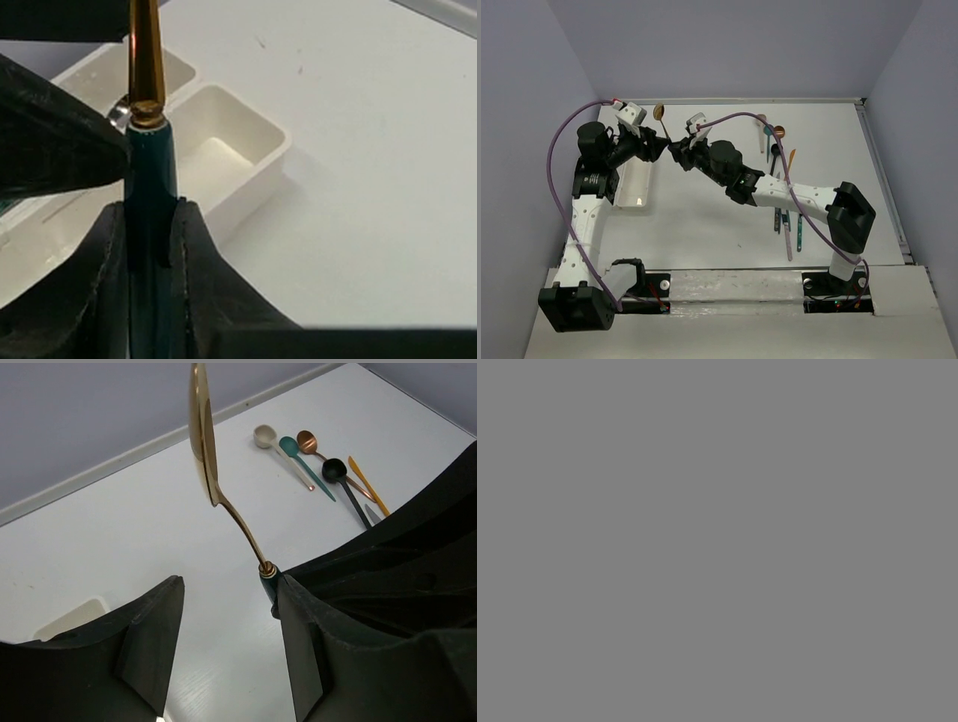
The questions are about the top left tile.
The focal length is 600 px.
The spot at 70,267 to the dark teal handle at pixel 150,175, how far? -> 3.7 centimeters
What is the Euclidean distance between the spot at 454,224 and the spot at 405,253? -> 4.5 centimeters
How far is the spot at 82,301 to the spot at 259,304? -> 2.5 centimeters
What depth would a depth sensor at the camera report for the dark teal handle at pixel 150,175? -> 13.2 centimeters
